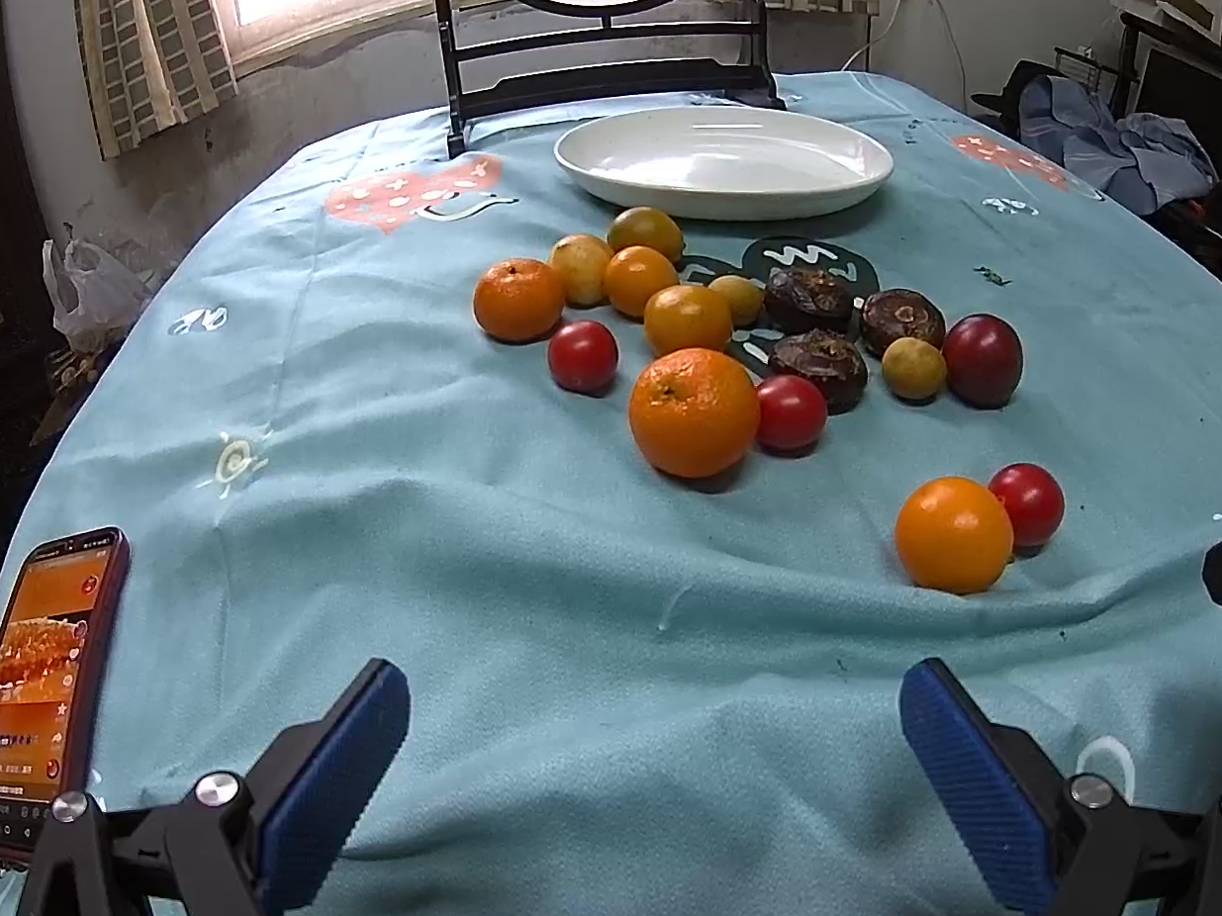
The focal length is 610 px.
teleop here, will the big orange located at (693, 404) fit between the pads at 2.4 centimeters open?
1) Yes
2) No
2)
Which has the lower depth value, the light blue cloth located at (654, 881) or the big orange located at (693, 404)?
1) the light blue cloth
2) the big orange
1)
